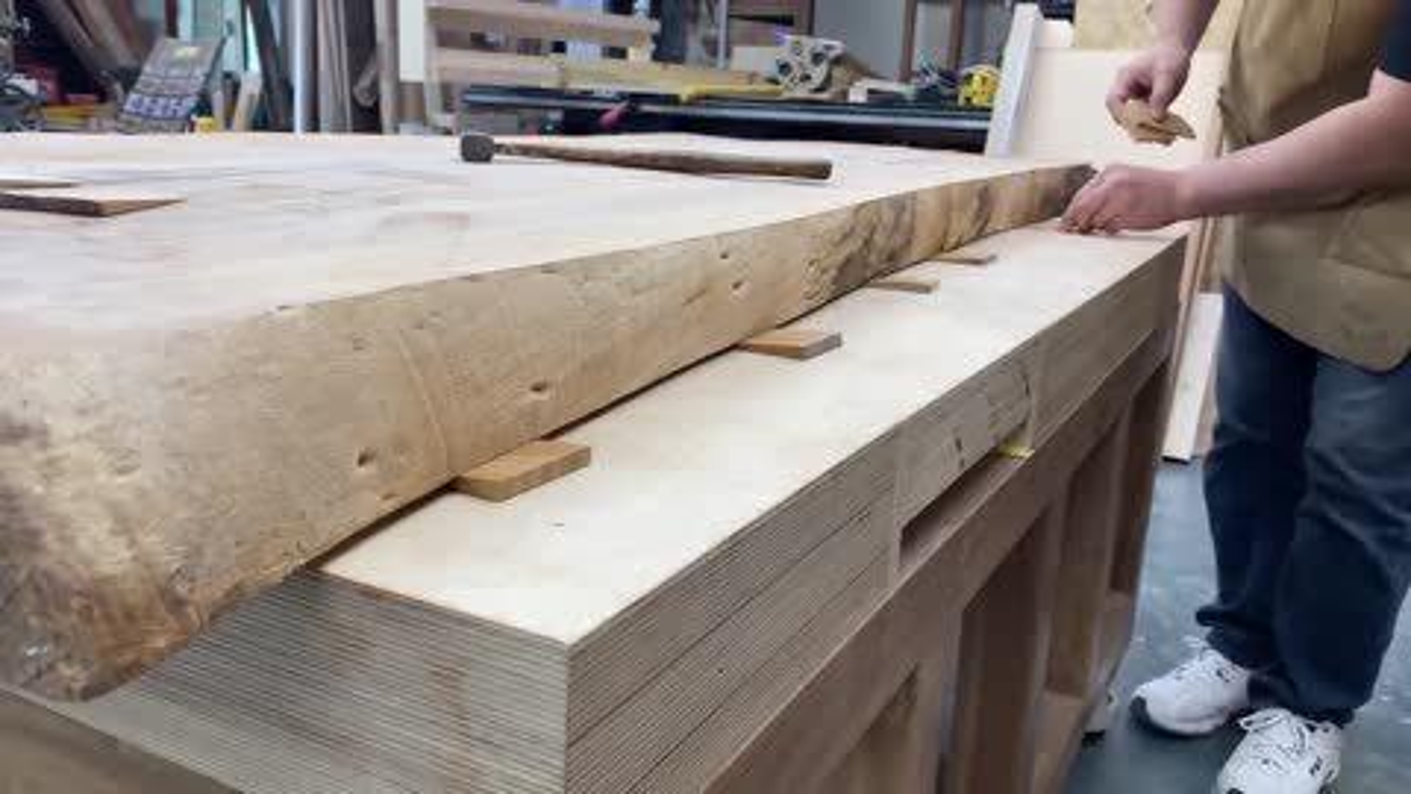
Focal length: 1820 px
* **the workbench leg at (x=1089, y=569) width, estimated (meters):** 0.08
